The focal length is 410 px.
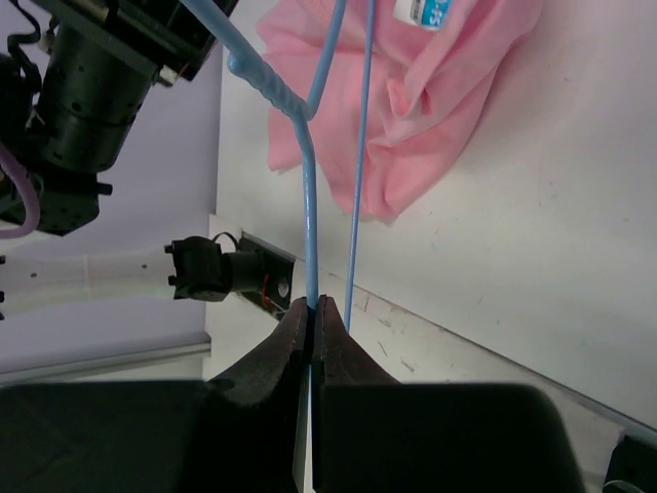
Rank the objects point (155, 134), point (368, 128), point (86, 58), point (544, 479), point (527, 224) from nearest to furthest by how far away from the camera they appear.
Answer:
point (544, 479) → point (86, 58) → point (527, 224) → point (368, 128) → point (155, 134)

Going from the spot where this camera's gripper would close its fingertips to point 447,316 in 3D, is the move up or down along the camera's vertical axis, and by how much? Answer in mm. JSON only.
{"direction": "down", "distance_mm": 39}

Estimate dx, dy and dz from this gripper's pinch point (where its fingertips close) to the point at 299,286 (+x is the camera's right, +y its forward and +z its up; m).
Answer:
(-0.038, 0.415, -0.031)

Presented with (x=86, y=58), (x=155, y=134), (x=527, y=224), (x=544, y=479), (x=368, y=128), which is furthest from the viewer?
(x=155, y=134)

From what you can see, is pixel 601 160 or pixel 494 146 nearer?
pixel 601 160

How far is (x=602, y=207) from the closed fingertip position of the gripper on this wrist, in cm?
20.0

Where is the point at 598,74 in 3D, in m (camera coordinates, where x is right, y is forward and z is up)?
(0.162, 0.241, 0.105)

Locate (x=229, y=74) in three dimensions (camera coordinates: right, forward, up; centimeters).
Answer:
(-19.2, 76.6, 33.2)

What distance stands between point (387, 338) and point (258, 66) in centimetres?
34.5

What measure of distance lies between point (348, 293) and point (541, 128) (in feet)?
0.844

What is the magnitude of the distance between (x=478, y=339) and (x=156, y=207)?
0.694 meters

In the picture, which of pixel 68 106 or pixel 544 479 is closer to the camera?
pixel 544 479

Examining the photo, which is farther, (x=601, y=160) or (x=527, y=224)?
(x=527, y=224)

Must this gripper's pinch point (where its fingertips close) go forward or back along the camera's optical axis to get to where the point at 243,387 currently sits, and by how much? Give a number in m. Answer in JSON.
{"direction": "back", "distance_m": 0.080}

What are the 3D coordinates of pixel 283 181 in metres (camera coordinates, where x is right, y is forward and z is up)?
(-0.068, 0.594, 0.100)

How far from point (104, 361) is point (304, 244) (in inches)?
21.44

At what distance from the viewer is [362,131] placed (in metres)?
0.404

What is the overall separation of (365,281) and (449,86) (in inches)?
8.68

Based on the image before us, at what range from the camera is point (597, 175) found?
245 mm

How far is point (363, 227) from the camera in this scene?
441mm

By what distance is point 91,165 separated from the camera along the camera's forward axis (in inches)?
11.64

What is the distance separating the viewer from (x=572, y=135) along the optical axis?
0.841ft

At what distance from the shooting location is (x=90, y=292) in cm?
50.3

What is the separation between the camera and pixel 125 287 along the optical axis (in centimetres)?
52.1

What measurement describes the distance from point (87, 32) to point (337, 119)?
10.32 inches

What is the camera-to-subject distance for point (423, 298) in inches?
14.68

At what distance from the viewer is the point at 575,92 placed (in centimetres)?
25.3
